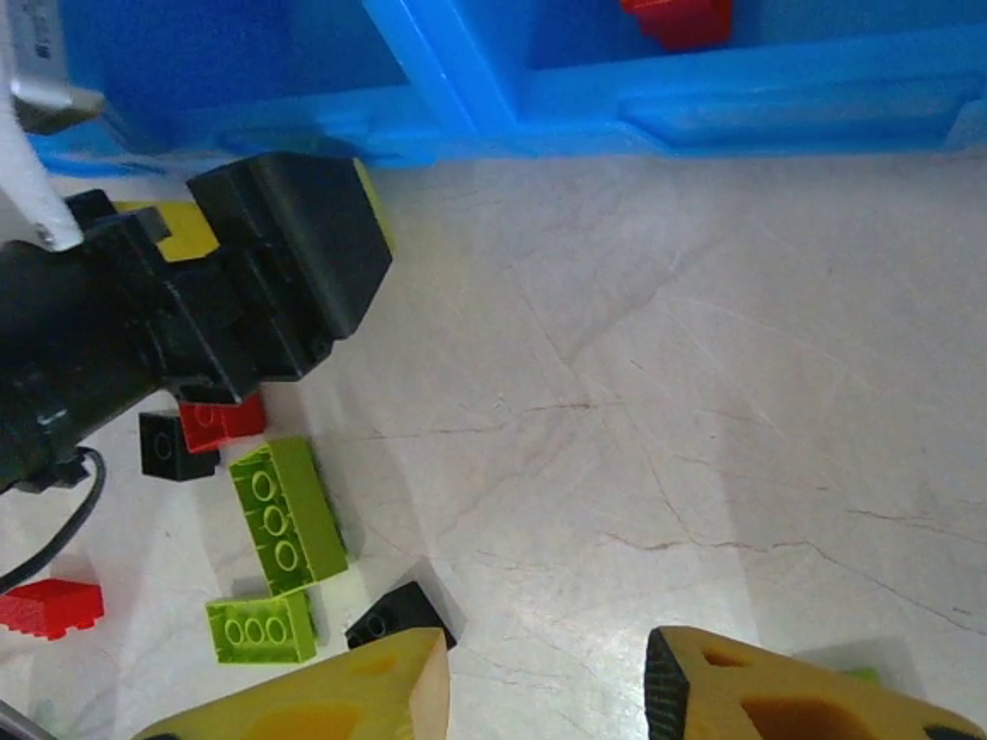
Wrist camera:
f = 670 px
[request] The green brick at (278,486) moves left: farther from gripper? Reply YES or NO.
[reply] YES
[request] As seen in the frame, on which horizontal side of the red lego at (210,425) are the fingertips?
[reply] Right
